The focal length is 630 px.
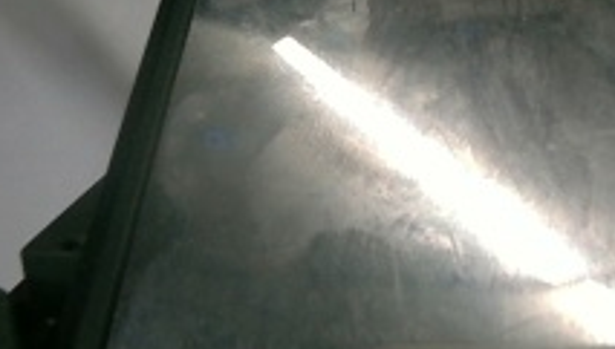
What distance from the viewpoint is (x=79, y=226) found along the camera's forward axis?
0.091 m

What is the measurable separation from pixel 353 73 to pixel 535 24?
0.065 ft

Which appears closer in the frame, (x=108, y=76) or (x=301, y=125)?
(x=301, y=125)

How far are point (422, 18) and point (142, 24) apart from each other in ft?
0.456

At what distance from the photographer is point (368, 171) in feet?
0.199

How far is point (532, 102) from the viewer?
59mm

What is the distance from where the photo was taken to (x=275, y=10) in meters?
0.070

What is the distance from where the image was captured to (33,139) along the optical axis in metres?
0.176

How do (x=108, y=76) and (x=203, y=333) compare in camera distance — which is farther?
(x=108, y=76)

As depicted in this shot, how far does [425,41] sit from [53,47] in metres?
0.152

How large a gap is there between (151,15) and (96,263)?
0.137m

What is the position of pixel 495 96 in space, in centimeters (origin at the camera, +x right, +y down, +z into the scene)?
(1.9, -0.8, 6.0)

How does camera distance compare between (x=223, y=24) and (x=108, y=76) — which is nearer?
(x=223, y=24)

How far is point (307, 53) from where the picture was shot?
66mm

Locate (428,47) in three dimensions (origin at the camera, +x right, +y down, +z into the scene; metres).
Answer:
(0.013, -0.013, 0.063)

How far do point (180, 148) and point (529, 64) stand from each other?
3.6cm

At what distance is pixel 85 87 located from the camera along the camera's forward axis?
0.592 feet

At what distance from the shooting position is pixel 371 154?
0.201 ft

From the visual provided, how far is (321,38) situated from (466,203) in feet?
0.076

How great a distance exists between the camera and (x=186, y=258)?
2.46 inches

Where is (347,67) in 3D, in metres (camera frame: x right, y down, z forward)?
(0.004, -0.011, 0.064)
